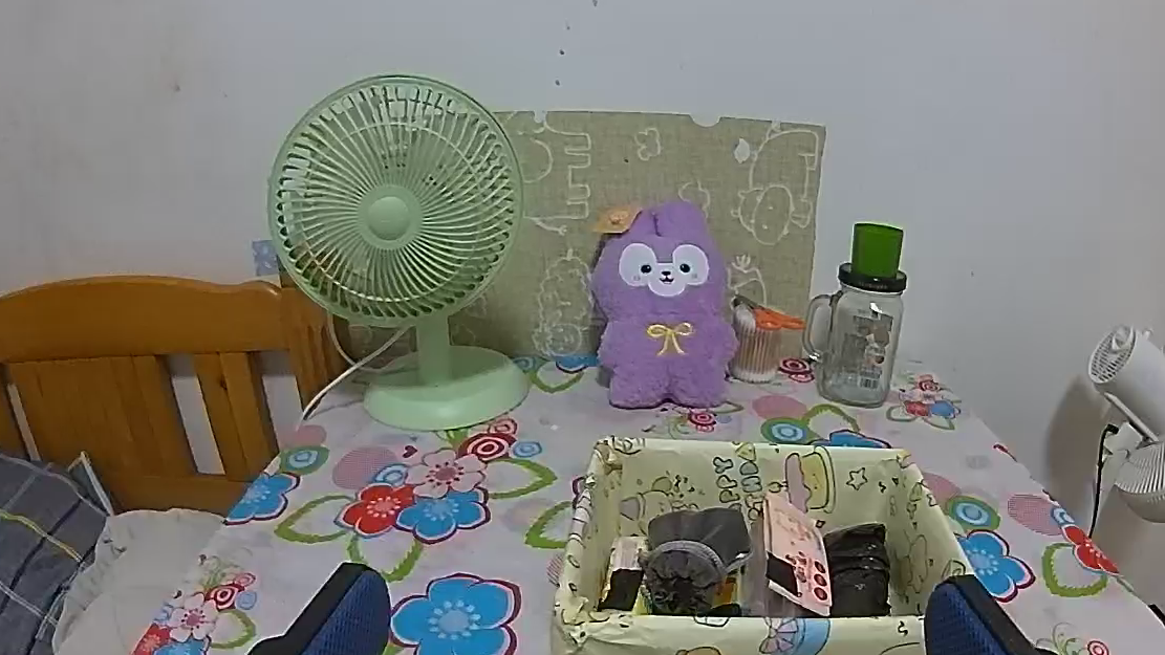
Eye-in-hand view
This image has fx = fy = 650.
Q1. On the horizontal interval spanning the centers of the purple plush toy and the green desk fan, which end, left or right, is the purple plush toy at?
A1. right

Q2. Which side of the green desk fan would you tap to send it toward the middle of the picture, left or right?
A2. left

